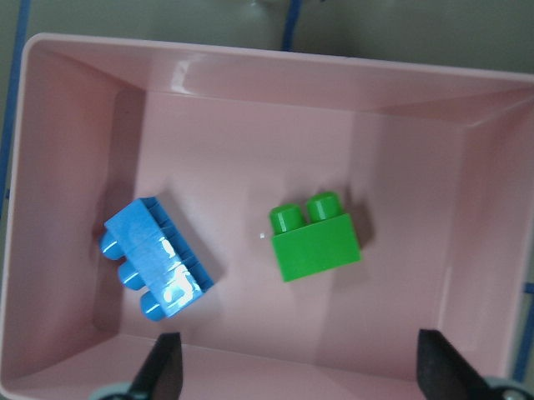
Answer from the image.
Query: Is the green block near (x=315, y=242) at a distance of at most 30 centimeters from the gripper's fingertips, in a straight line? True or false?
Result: True.
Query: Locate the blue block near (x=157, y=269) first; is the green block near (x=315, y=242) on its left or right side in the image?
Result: right
